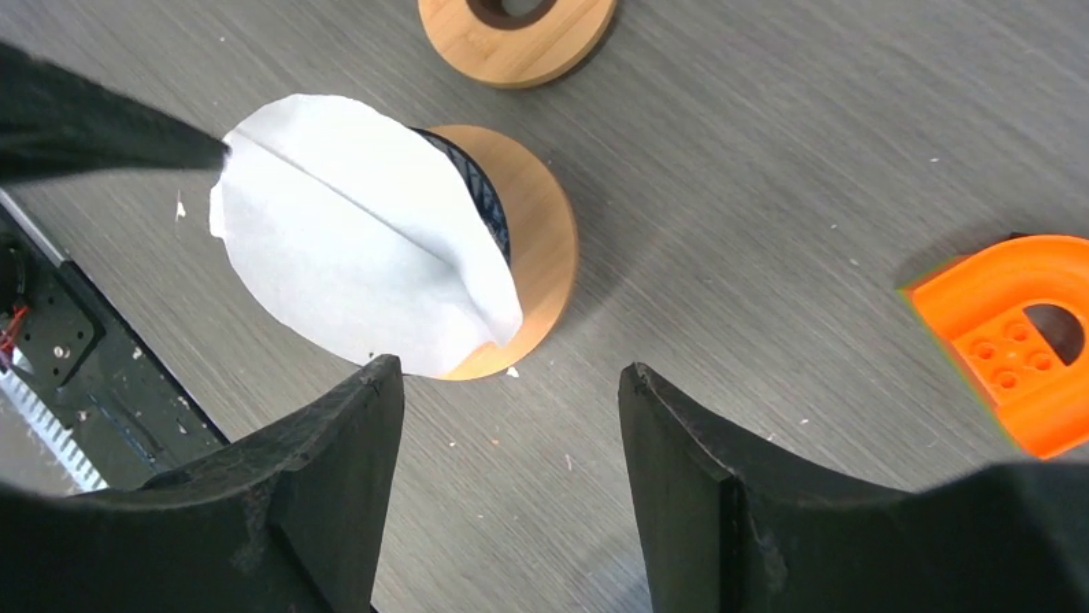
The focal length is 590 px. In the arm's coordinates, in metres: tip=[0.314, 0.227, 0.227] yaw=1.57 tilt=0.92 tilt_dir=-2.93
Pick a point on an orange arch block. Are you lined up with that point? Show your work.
Orange arch block: at (1043, 269)
Spot straight below the gripper: (608, 335)
Gap right in the image: about 0.205 m
Gap up in the image: about 0.034 m
Image right, in the arm's axes = (cos(yaw), sin(yaw)) = (cos(1.57), sin(1.57)) = (0.001, 1.000)
Image up, in the arm's axes = (-sin(yaw), cos(yaw)) = (-1.000, 0.001)
Move = gap right * image right + gap up * image up = 0.205 * (0.001, 1.000) + 0.034 * (-1.000, 0.001) = (-0.034, 0.205) m
Target = tip + move = (0.314, 0.227) + (-0.034, 0.205) = (0.280, 0.432) m
Distance to move = sqrt((-0.034)^2 + 0.205^2) = 0.208 m
Lined up (within 0.02 m)? 0.208 >= 0.02, so no
